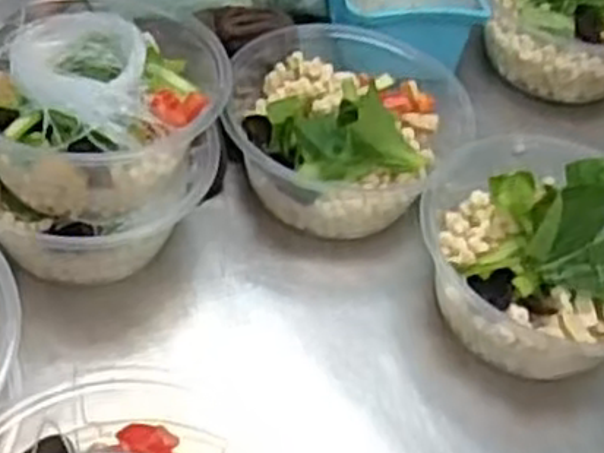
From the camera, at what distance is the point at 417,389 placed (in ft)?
2.051

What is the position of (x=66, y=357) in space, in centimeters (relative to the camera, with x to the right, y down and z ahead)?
(-14.1, 7.8, 61.1)

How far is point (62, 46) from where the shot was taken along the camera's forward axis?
62.4 cm

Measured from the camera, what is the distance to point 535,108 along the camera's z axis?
82.5cm

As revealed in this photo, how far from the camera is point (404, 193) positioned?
68.0 centimetres

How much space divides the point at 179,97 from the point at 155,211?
0.232ft

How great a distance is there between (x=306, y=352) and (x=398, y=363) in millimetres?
56

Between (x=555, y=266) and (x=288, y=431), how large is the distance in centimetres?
18.4

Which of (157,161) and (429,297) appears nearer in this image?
(157,161)

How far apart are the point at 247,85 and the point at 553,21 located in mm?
250

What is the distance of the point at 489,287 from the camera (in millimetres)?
624

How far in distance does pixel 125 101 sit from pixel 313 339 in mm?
187

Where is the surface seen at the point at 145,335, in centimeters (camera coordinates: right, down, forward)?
(-9.6, 6.7, 63.0)

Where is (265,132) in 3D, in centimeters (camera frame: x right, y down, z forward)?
(-2.5, -6.3, 69.2)

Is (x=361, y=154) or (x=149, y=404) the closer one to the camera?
(x=149, y=404)

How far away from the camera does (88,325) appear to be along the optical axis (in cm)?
63.4

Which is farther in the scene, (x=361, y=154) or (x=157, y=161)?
(x=361, y=154)

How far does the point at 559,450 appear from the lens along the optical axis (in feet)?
2.014

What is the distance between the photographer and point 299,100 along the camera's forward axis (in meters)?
0.718

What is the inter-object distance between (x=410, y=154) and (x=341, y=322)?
12.5 cm

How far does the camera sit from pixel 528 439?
61.7cm
